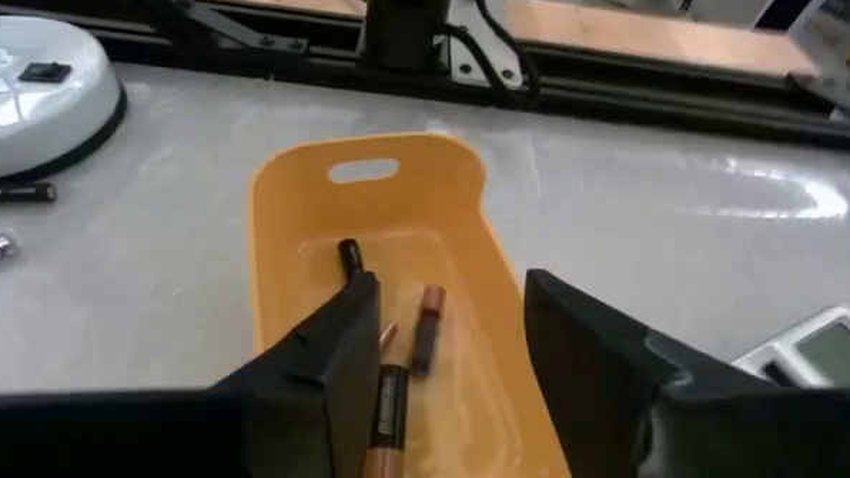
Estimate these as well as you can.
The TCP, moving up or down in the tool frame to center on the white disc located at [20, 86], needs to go 1.4 inches up.
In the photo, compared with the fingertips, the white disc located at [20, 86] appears higher.
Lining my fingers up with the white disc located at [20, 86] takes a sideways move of 8.6 inches left.
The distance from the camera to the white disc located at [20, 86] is 9.7 inches.
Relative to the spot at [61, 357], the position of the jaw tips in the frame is higher.
